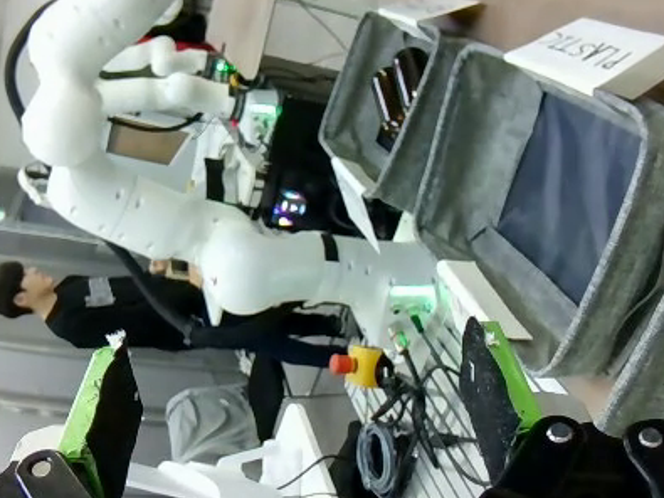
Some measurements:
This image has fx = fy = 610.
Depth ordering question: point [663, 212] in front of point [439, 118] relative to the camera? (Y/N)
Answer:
Y.
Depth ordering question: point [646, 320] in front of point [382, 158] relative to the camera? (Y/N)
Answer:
Y.
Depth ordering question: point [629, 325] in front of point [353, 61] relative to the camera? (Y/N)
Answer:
Y.
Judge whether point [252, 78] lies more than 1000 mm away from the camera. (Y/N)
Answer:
Y.
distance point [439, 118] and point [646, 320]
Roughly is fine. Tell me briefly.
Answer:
Approximately 301 mm.
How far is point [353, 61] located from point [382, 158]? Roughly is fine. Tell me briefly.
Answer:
They're about 157 mm apart.
